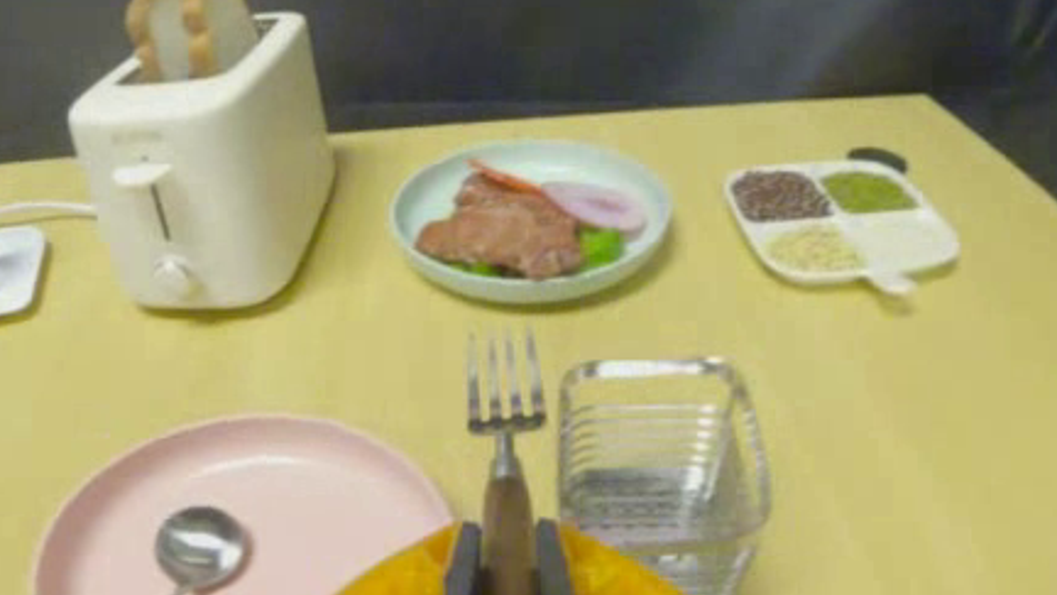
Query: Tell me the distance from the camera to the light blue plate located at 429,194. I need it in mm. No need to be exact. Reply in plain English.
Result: Around 637 mm.
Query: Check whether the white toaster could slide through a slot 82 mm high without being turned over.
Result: no
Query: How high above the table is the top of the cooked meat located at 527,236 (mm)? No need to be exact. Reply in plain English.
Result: It reaches 44 mm.
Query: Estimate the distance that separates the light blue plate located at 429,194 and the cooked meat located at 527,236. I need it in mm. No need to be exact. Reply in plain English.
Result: Looks like 141 mm.
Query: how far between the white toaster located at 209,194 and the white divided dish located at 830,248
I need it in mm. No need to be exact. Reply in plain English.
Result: About 416 mm, straight-line.
